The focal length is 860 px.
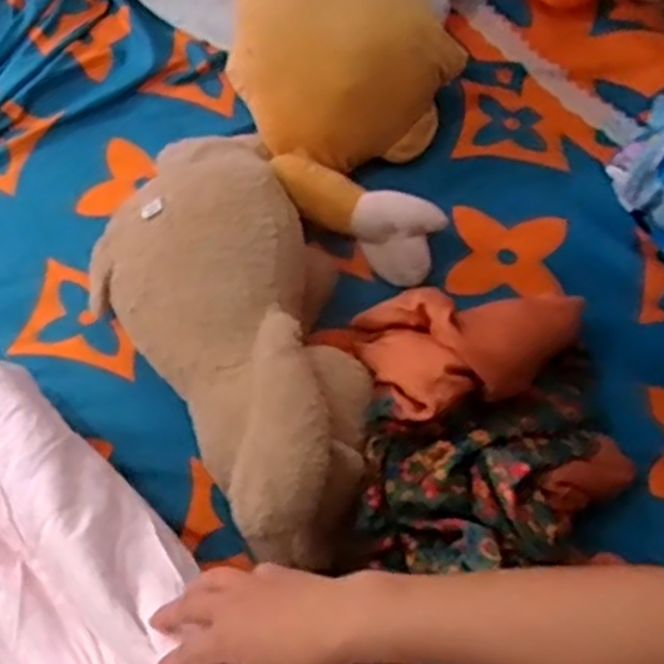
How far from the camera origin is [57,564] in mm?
679

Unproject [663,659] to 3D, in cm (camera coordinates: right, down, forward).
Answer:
(14.3, 14.2, 40.4)

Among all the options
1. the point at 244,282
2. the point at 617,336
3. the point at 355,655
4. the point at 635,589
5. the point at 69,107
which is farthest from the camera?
the point at 69,107

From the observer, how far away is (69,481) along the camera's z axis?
72.6 centimetres

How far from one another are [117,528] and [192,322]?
23.5 centimetres

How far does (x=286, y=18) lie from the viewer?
1038 millimetres

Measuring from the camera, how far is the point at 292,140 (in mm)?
1084

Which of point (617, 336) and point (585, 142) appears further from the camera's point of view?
point (585, 142)

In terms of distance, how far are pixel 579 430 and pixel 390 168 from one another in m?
0.41

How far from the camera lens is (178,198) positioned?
0.92 metres

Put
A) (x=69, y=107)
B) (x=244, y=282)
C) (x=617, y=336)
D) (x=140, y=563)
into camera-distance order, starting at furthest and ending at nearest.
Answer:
(x=69, y=107), (x=617, y=336), (x=244, y=282), (x=140, y=563)

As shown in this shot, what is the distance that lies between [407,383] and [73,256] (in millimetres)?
467

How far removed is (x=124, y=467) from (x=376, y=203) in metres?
0.41

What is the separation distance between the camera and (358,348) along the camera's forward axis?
3.009 feet

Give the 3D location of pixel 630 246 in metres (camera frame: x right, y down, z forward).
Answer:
(0.365, -0.108, 1.095)

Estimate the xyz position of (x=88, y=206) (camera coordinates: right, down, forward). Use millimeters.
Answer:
(-315, -163, 1077)

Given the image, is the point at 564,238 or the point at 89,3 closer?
the point at 564,238

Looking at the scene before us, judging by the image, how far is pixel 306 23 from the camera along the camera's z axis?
1041mm

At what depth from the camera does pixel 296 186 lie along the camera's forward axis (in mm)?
1018

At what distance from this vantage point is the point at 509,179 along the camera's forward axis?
1.16 metres

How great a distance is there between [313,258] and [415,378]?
0.976 feet

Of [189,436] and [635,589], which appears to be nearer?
[635,589]

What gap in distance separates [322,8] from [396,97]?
0.490 feet
